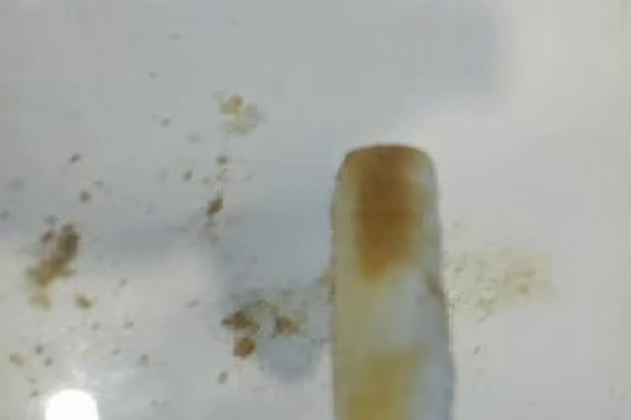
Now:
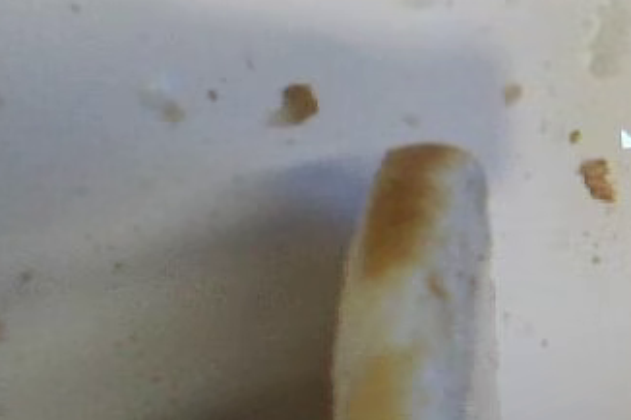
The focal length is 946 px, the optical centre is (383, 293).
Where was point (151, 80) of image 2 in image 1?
out of view
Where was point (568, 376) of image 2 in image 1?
out of view
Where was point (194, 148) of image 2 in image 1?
[376, 7]
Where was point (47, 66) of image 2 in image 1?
out of view
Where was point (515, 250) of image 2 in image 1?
[603, 90]
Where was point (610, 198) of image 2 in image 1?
out of view
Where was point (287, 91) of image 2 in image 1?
out of view
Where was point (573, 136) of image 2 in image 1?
out of view
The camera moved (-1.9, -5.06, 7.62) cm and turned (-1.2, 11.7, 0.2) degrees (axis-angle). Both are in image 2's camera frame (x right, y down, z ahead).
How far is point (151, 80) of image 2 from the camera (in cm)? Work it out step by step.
Match in image 1: out of view, so can't triangulate
Estimated depth ≈ 13.8 cm
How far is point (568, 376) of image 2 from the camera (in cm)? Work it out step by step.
Match in image 1: out of view, so can't triangulate
Estimated depth ≈ 19.2 cm
